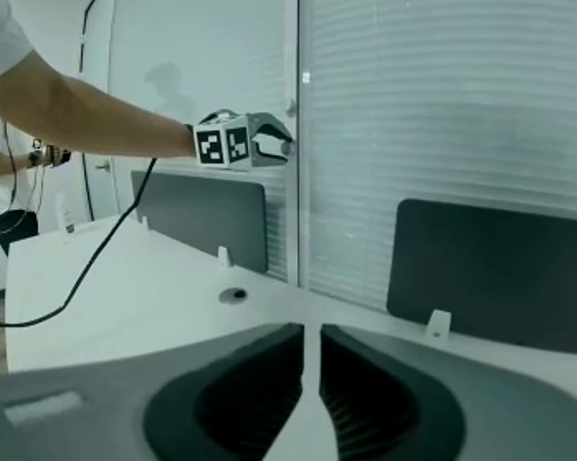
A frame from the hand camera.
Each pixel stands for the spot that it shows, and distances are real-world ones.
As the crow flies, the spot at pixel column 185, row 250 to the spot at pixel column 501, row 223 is 33.1 inches.
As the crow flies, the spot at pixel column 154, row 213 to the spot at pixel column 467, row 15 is 43.9 inches.
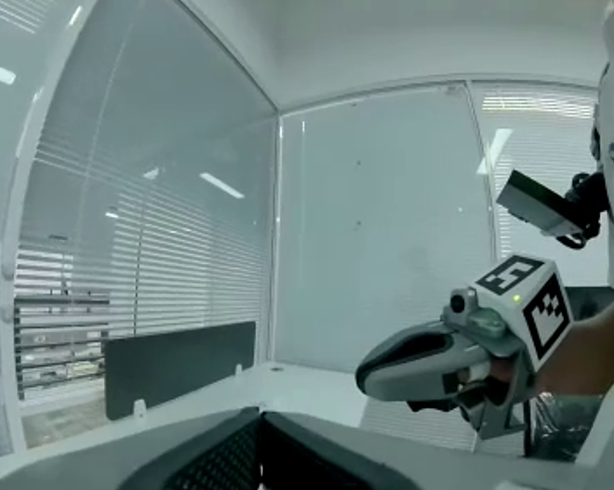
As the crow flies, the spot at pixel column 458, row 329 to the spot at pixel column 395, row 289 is 42.1 inches.
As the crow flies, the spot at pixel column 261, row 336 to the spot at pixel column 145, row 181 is 37.3 inches.
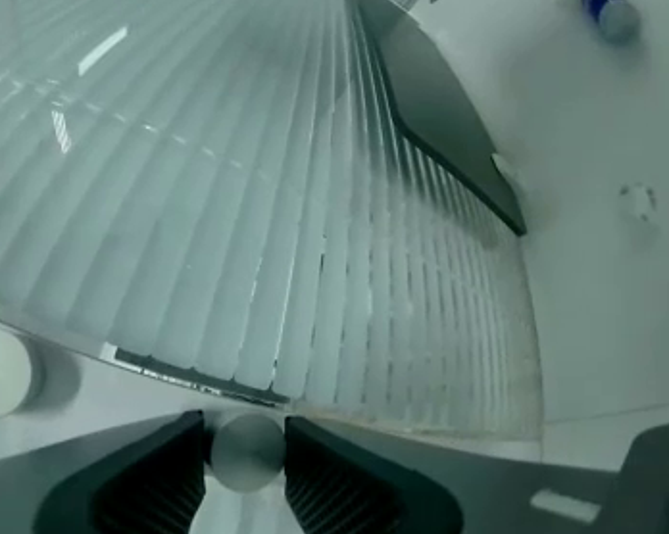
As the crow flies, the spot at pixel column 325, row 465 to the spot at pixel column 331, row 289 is 4.6 inches.
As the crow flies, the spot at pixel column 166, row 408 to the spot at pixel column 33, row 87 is 8.7 inches.
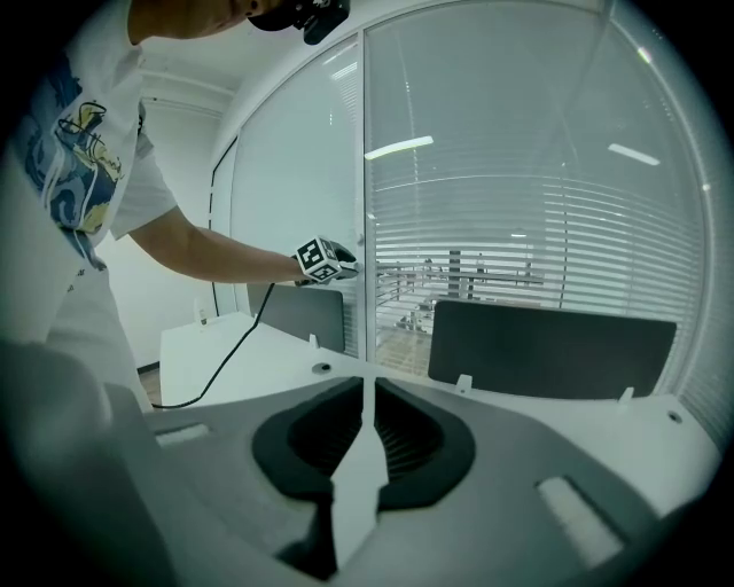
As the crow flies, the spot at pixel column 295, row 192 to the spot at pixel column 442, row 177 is 23.4 inches.
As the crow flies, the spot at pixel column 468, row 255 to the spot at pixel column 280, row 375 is 25.7 inches.
